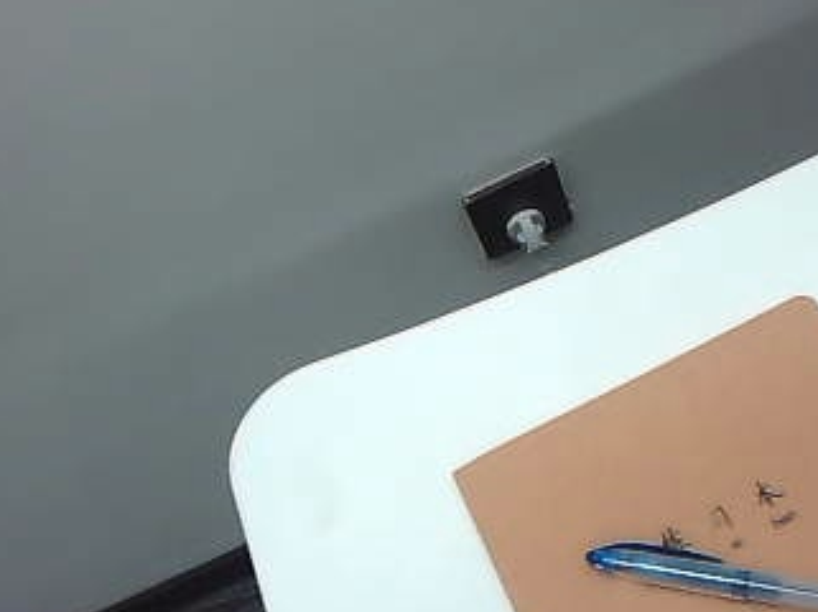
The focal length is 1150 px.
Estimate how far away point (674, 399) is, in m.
0.515
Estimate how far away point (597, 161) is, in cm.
103.9
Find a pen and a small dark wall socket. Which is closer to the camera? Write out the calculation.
Pen: at (661, 564), depth: about 46.3 cm
Small dark wall socket: at (518, 207), depth: about 103.8 cm
Depths: 46.3 < 103.8
Closer: pen
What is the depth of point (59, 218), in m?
0.890
